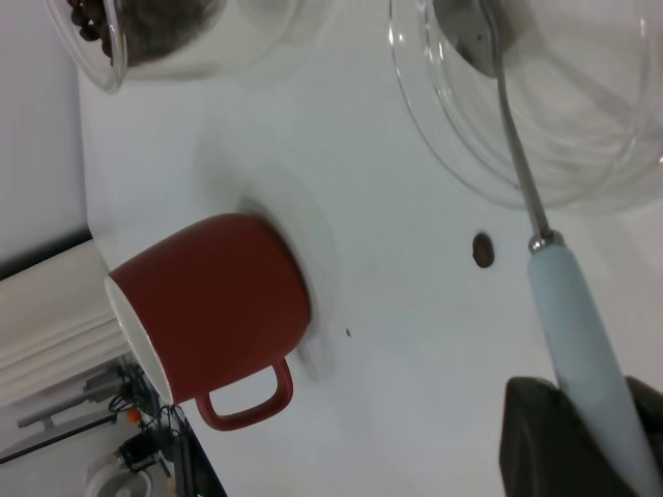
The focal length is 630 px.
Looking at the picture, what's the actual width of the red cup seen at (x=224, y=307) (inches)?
Just about 4.2 inches.
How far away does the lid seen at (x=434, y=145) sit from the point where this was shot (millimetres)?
It's roughly 210 millimetres from the lens.
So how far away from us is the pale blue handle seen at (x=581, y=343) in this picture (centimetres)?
That's 11.0 centimetres.
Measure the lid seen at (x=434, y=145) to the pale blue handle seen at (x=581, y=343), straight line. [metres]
~0.113 metres
